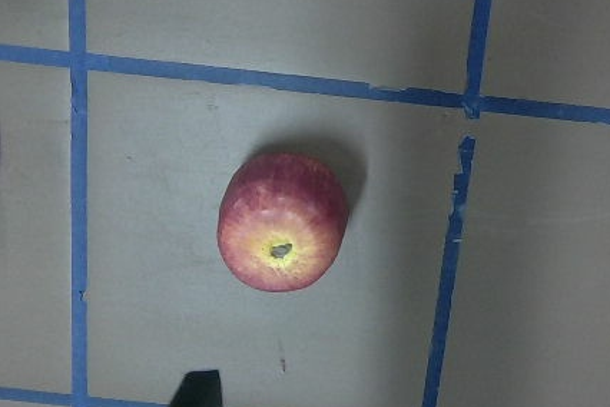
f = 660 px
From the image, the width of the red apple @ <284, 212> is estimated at 7.0 cm.
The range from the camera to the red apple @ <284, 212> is 35.9 cm.
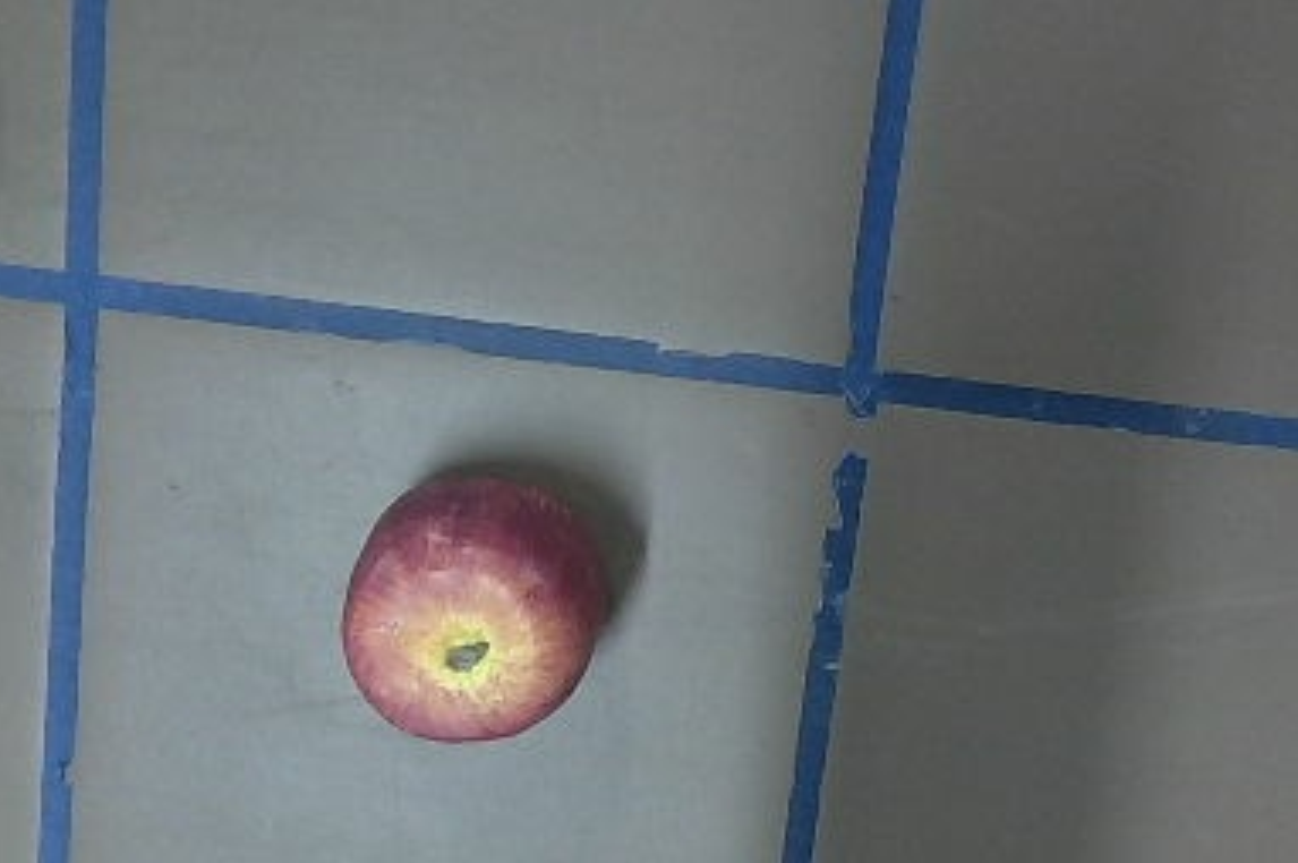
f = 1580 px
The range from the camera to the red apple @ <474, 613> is 43.5 cm.
